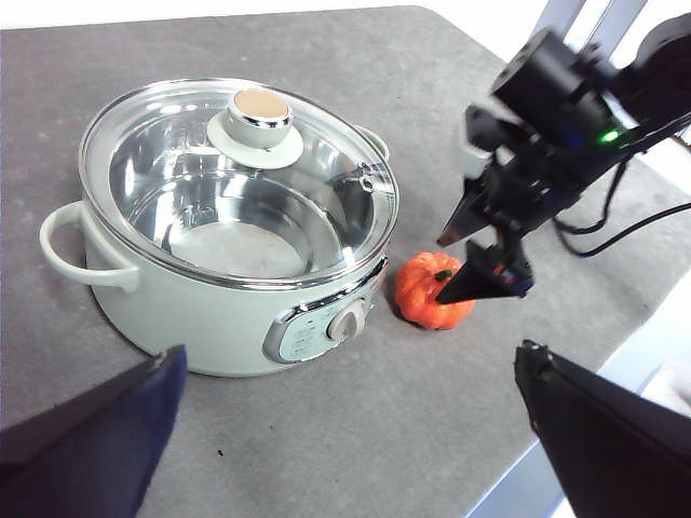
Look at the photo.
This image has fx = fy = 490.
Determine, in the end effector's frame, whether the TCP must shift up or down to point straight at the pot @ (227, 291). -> down
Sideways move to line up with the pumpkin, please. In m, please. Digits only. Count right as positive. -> +0.075
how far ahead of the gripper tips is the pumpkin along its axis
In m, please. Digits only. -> 0.321
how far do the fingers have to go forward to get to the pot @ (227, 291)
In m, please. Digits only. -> 0.177
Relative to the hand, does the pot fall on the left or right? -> left
